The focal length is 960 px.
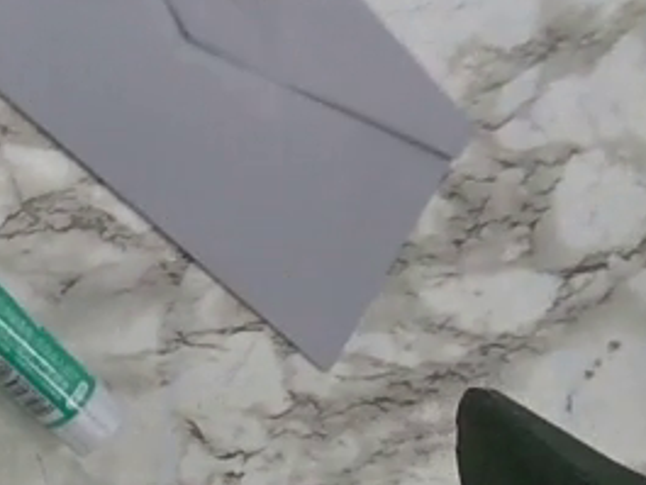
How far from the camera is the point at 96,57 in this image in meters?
0.28

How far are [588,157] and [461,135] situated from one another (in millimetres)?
80

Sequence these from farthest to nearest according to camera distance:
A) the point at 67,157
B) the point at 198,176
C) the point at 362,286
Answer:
1. the point at 362,286
2. the point at 198,176
3. the point at 67,157

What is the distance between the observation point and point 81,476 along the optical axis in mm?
275

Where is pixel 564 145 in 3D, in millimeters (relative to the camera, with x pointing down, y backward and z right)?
(-39, -407, 98)

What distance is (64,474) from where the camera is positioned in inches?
10.68

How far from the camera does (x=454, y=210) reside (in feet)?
1.21

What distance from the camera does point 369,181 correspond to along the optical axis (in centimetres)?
33.9

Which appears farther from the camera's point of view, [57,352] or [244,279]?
[244,279]

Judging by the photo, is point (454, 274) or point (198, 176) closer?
point (198, 176)

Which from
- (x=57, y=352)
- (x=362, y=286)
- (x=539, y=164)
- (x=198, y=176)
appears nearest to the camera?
(x=57, y=352)

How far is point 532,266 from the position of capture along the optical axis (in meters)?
0.40

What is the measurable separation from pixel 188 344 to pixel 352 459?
80mm

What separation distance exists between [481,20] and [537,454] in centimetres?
28.5

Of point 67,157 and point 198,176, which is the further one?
point 198,176

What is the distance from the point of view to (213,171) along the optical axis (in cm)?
30.1

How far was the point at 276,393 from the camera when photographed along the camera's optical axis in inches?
12.54

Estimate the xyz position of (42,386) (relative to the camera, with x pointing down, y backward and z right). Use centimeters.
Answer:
(3.8, -24.8, -7.5)

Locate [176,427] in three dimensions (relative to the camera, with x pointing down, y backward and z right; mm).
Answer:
(58, -295, -46)

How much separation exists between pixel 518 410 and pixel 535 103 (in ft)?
0.91

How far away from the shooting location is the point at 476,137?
37.6cm

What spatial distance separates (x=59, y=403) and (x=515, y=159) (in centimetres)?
21.5

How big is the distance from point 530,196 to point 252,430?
0.512ft
